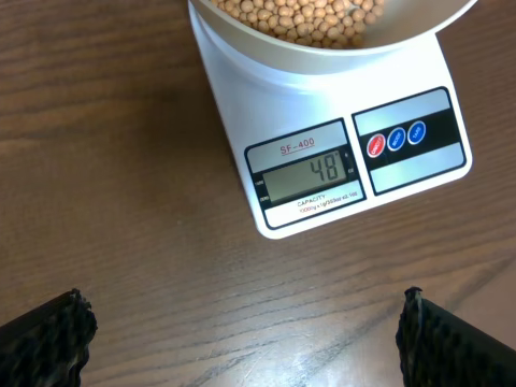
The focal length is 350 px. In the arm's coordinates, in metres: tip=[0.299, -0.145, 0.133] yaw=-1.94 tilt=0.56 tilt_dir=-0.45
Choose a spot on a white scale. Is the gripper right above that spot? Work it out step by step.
White scale: pixel (349, 140)
Going straight down, the gripper lands at: (236, 266)
Error right in the image ≈ 0.071 m
Error up in the image ≈ 0.082 m
Image right, in the arm's axes = (cos(yaw), sin(yaw)) = (cos(-1.94), sin(-1.94)) = (-0.361, -0.933)
Image up, in the arm's axes = (-sin(yaw), cos(yaw)) = (0.933, -0.361)
Move = error right × image right + error up × image up = 0.071 × (-0.361, -0.933) + 0.082 × (0.933, -0.361) = (0.051, -0.096) m
New position = tip + move = (0.299, -0.145) + (0.051, -0.096) = (0.350, -0.241) m
Length of the move = √(0.051² + (-0.096)²) = 0.109 m
Lined up (within 0.02 m)? 0.109 ≥ 0.02, so no
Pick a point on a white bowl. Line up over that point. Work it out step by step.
White bowl: pixel (273, 54)
Going straight down, the gripper lands at: (236, 266)
Error right in the image ≈ 0.014 m
Error up in the image ≈ 0.103 m
Image right, in the arm's axes = (cos(yaw), sin(yaw)) = (cos(-1.94), sin(-1.94)) = (-0.361, -0.933)
Image up, in the arm's axes = (-sin(yaw), cos(yaw)) = (0.933, -0.361)
Move = error right × image right + error up × image up = 0.014 × (-0.361, -0.933) + 0.103 × (0.933, -0.361) = (0.091, -0.050) m
New position = tip + move = (0.299, -0.145) + (0.091, -0.050) = (0.390, -0.195) m
Length of the move = √(0.091² + (-0.050)²) = 0.104 m
Lined up before moving (within 0.02 m)? 0.104 ≥ 0.02, so no
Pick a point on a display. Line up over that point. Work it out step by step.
Display: pixel (316, 172)
Going straight down, the gripper lands at: (236, 266)
Error right in the image ≈ 0.050 m
Error up in the image ≈ 0.061 m
Image right, in the arm's axes = (cos(yaw), sin(yaw)) = (cos(-1.94), sin(-1.94)) = (-0.361, -0.933)
Image up, in the arm's axes = (-sin(yaw), cos(yaw)) = (0.933, -0.361)
Move = error right × image right + error up × image up = 0.050 × (-0.361, -0.933) + 0.061 × (0.933, -0.361) = (0.039, -0.069) m
New position = tip + move = (0.299, -0.145) + (0.039, -0.069) = (0.338, -0.214) m
Length of the move = √(0.039² + (-0.069)²) = 0.079 m
Lined up before moving (within 0.02 m)? 0.079 ≥ 0.02, so no
